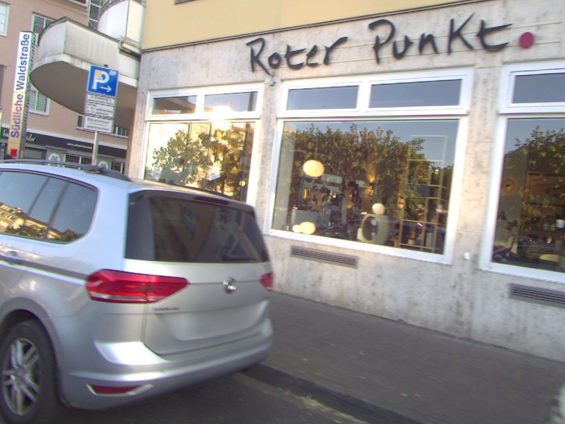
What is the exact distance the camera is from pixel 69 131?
2507cm

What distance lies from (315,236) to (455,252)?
2465 millimetres

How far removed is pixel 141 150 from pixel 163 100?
123 cm

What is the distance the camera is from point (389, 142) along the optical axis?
10834mm

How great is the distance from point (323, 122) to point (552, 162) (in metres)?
9.83

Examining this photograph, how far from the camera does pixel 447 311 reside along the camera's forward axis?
5465 mm

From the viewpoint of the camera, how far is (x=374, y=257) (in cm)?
618

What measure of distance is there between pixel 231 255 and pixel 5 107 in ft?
82.8

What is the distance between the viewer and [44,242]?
2.89m

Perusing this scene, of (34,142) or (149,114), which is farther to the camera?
(34,142)

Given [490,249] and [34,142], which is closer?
[490,249]

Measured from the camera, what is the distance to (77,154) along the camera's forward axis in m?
25.3

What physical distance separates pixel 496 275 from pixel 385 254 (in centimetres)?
155

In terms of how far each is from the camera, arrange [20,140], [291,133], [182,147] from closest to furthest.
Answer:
[291,133] → [182,147] → [20,140]

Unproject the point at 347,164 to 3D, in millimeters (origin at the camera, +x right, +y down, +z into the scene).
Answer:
(3225, -2240, 20716)

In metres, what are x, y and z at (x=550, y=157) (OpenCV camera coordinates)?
(8.35, -1.64, 12.53)

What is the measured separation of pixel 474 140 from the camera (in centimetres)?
538

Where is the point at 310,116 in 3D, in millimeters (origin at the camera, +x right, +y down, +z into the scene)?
(483, -1493, 6976)

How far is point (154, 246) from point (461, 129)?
4.52 metres

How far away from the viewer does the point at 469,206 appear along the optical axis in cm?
542

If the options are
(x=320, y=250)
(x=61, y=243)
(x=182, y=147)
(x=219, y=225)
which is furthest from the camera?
(x=182, y=147)

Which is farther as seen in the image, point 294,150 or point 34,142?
point 34,142

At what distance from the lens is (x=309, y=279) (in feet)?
22.4
